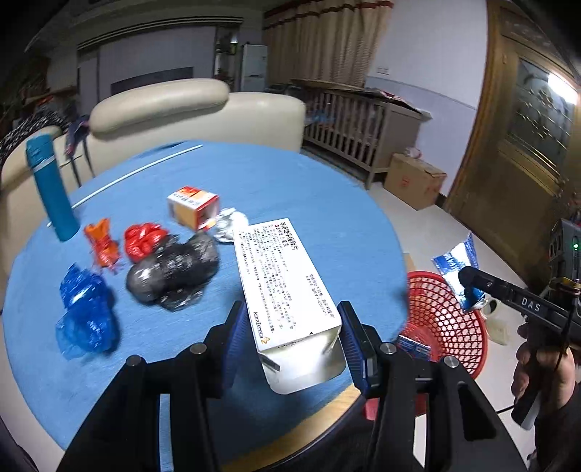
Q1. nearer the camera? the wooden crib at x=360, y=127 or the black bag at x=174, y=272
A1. The black bag

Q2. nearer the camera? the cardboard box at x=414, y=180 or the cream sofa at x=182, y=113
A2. The cream sofa

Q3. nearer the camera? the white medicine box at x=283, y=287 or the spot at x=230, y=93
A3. The white medicine box at x=283, y=287

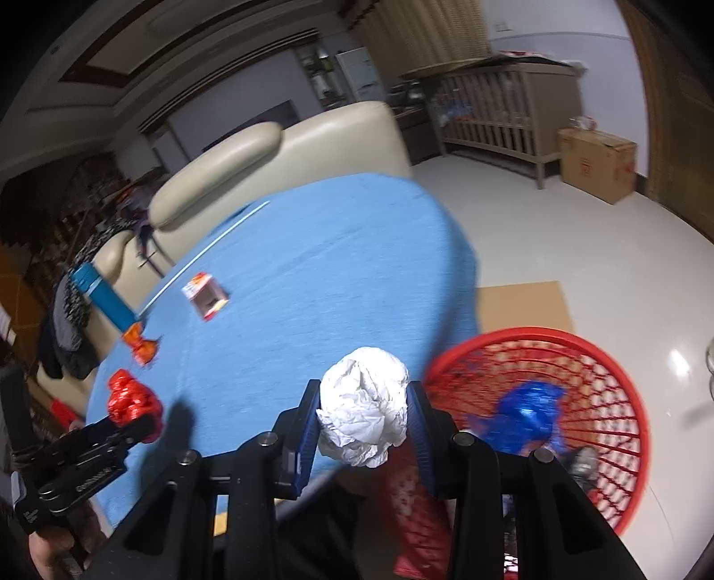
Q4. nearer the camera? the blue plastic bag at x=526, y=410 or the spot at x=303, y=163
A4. The blue plastic bag at x=526, y=410

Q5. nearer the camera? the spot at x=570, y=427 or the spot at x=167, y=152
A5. The spot at x=570, y=427

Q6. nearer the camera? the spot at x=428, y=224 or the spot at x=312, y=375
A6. The spot at x=312, y=375

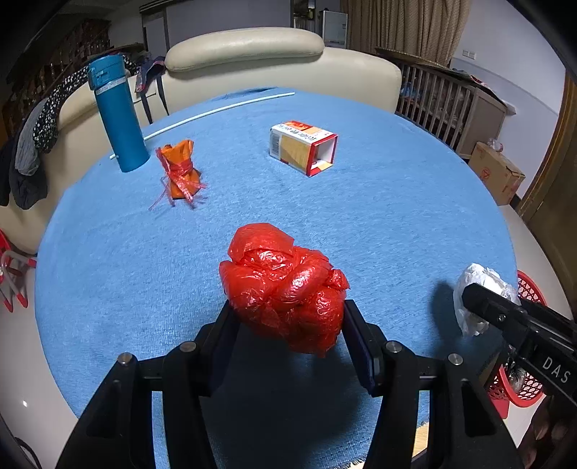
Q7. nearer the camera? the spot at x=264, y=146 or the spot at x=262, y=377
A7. The spot at x=262, y=377

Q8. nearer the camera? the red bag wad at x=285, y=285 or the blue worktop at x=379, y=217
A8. The red bag wad

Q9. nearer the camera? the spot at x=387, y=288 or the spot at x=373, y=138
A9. The spot at x=387, y=288

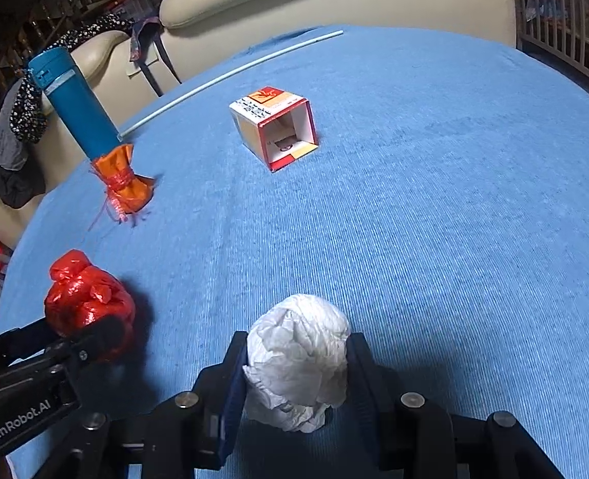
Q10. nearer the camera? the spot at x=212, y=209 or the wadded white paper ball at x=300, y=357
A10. The wadded white paper ball at x=300, y=357

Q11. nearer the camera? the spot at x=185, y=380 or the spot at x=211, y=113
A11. The spot at x=185, y=380

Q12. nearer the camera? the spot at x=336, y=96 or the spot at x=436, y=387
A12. The spot at x=436, y=387

